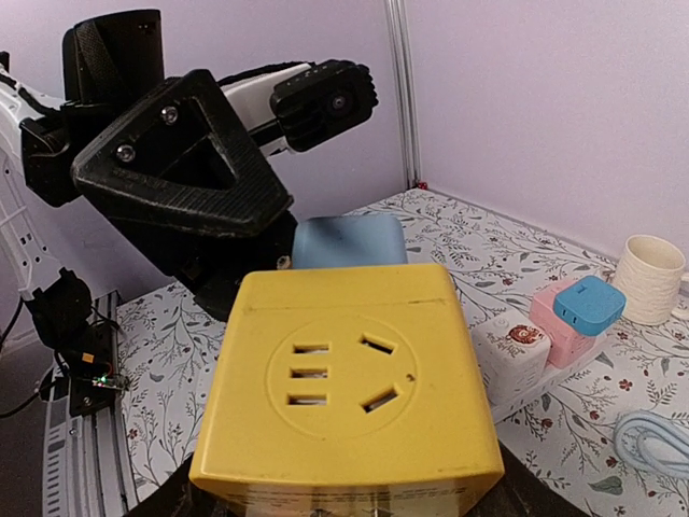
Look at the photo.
### Am I right that pixel x=596, y=443 is closer to the camera than pixel x=582, y=191, or not?
(A) No (B) Yes
(B) Yes

### How much is the distance from pixel x=582, y=191 to pixel x=136, y=315?
(A) 1.219 meters (B) 0.786 meters
(B) 0.786 meters

### Could you estimate how far pixel x=285, y=26 is from the camera?
(A) 0.613 meters (B) 1.452 meters (C) 0.943 meters (D) 0.398 meters
(A) 0.613 meters

### what depth is pixel x=136, y=315 at
(A) 0.545 meters (B) 0.174 meters (C) 0.308 meters
(A) 0.545 meters

### In three-dimensional space, how far apart are pixel x=596, y=443 and pixel x=285, y=26?
(A) 3.132 meters (B) 0.798 meters (C) 1.581 meters (D) 6.207 meters
(B) 0.798 meters

### Give me the depth of pixel x=394, y=348.
(A) 0.040 meters (B) 0.077 meters
(B) 0.077 meters

### camera to pixel x=353, y=301 distance pls
(A) 0.052 meters (B) 0.087 meters
(B) 0.087 meters

### Distance of pixel x=504, y=211 from the lens?
(A) 0.708 meters (B) 0.445 meters
(A) 0.708 meters

